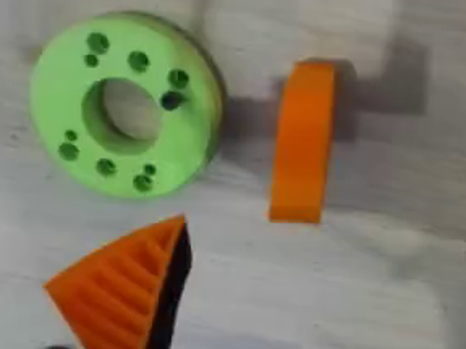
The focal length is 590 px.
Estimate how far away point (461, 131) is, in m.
0.292
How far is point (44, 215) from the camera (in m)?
0.330
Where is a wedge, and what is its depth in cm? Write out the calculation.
Location: (306, 136)
Opposite edges: (276, 140), (331, 144)
Apparent size = sqrt((331 - 276)^2 + (144 - 140)^2) = 55 px
True size ≈ 2.1 cm
Distance = focal length * true size / apparent size = 590 * 2.1 / 55 = 22.5 cm
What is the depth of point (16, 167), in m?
0.317
